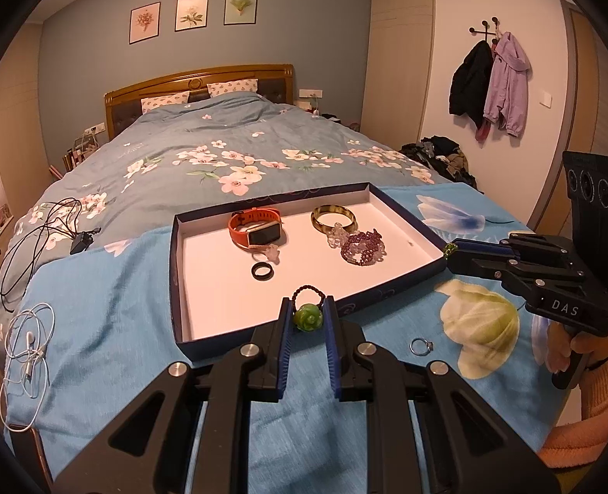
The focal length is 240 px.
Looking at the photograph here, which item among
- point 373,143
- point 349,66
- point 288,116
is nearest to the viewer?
point 373,143

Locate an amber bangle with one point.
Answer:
(334,218)

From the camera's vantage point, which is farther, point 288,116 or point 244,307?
point 288,116

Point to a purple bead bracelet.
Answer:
(362, 247)

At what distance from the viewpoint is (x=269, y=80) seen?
1754 millimetres

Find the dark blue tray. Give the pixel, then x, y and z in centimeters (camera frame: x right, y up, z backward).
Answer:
(174,265), at (-13.1, -1.9, -21.6)

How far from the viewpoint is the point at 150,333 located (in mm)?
176

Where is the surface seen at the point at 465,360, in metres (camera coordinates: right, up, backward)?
(0.152, -0.107, -0.167)

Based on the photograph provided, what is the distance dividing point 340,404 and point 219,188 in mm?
482

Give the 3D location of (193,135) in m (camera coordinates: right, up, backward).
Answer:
(-0.487, 0.490, -0.886)

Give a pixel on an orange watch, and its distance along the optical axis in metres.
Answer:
(258, 230), 0.264 metres

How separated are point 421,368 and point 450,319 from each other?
0.17 metres

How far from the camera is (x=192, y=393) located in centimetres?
6.3

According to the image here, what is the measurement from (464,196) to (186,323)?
1.839 feet

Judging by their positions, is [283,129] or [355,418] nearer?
[355,418]

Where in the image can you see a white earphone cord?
(29, 342)

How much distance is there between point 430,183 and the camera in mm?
698

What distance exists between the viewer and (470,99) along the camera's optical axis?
1.04 metres

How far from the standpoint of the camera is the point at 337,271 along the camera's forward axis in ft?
0.83

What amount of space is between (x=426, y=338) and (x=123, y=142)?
1.61 meters

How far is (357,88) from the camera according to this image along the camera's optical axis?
2164 millimetres

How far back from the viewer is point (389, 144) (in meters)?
2.15

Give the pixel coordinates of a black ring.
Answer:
[262, 271]
